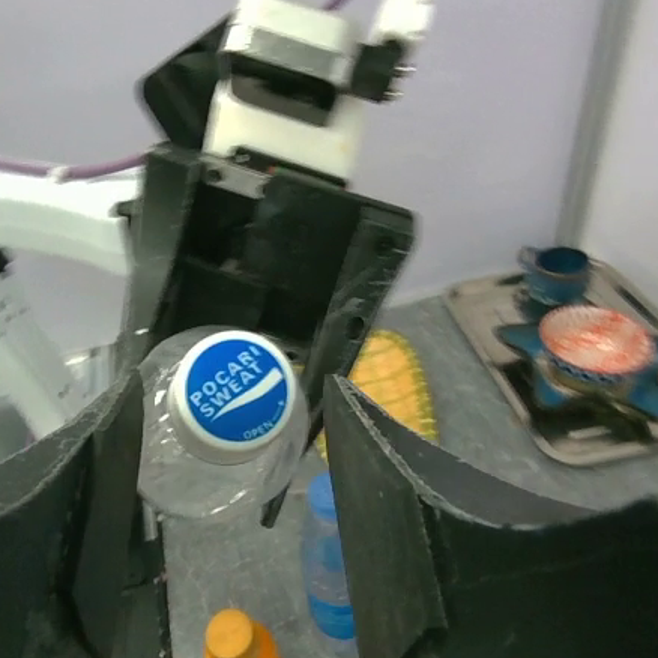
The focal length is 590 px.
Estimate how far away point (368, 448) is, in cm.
9.8
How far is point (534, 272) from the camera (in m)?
0.841
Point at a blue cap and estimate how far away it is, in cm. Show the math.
Location: (320, 502)
Opposite edges: (317, 476), (324, 521)
Span in pixels = √((324 − 317)² + (521 − 476)²) = 46 px
Real span ≈ 3.1 cm
Distance from the camera = focal length × real span / span in pixels = 590 × 3.1 / 46 = 39.8 cm
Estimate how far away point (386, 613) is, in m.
0.083
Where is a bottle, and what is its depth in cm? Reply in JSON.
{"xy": [226, 412], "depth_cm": 13.2}
